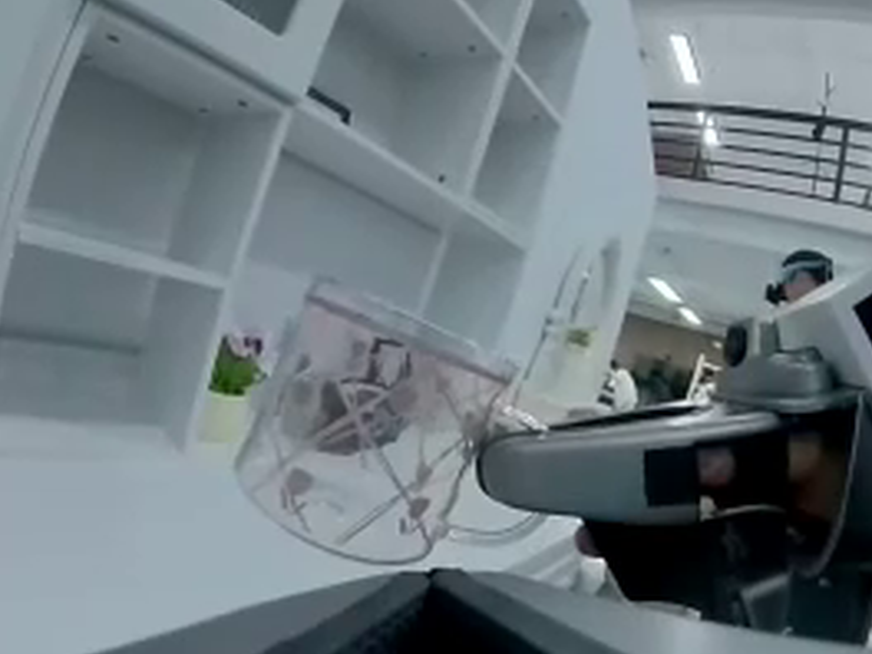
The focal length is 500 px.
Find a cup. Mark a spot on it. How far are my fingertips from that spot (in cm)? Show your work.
Where the fingertips would meet: at (449, 543), depth ≈ 11.0 cm
Cup: at (361, 427), depth ≈ 15.2 cm
Ahead = object depth − fingertip depth = 15.2 − 11.0 = 4.2 cm
Right of the fingertips ≈ -2.5 cm
Down from the fingertips ≈ -1.8 cm
Total distance = √(ahead² + right² + down²) = √(4.2² + (-2.5)² + (-1.8)²) = 5.2 cm
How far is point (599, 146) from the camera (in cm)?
189.3
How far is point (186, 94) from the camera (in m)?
0.64
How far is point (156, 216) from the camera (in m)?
0.74
